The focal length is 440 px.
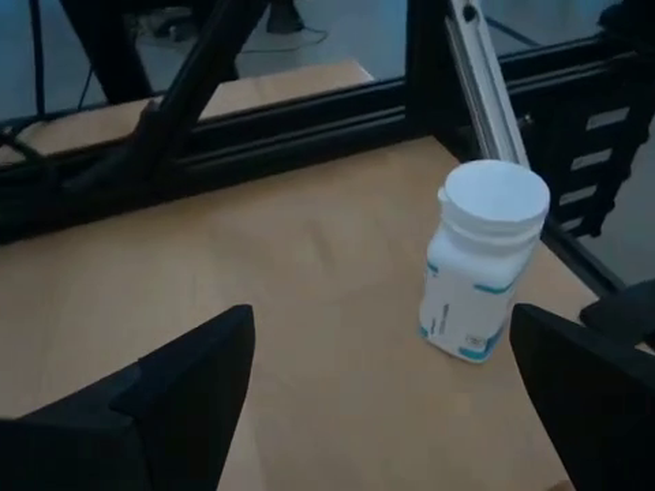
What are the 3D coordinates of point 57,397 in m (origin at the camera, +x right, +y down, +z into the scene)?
(-0.126, 0.072, 0.210)

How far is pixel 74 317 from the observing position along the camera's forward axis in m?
0.245

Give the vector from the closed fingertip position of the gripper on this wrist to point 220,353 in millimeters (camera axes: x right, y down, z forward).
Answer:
(-35, 1, -23)

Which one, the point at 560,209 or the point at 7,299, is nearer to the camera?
the point at 7,299

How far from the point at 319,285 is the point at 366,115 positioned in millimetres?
161

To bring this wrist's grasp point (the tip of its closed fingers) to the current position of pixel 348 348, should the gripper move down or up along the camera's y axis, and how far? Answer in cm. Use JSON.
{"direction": "down", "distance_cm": 3.0}

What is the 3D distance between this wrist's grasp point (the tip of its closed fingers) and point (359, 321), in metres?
0.118

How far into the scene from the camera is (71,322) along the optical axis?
0.242 metres

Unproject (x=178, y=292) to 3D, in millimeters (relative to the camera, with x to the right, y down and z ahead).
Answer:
(-84, 26, 251)

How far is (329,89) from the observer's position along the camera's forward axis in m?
0.403

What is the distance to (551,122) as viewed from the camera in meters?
0.377

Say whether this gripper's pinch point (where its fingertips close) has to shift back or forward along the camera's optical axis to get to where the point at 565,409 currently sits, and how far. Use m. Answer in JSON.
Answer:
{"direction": "back", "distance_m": 0.026}

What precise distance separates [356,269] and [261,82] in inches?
9.92

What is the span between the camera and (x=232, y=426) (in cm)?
9.3

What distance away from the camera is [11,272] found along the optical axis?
27.6 cm

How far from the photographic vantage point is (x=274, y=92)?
1.337 ft

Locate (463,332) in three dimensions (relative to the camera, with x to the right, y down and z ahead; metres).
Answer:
(0.059, 0.038, 0.189)

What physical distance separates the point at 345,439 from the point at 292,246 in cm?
12.3

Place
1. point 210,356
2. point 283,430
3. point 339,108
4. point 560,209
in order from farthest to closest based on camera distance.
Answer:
1. point 560,209
2. point 339,108
3. point 283,430
4. point 210,356

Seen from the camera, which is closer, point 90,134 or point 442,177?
point 442,177

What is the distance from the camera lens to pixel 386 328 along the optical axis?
22.1 cm

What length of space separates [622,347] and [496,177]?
0.321 ft

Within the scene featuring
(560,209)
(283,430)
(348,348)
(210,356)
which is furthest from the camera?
(560,209)

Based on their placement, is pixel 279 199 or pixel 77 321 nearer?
pixel 77 321

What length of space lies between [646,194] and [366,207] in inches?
57.59

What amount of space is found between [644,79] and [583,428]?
42.6 centimetres

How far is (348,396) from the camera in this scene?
0.644 ft
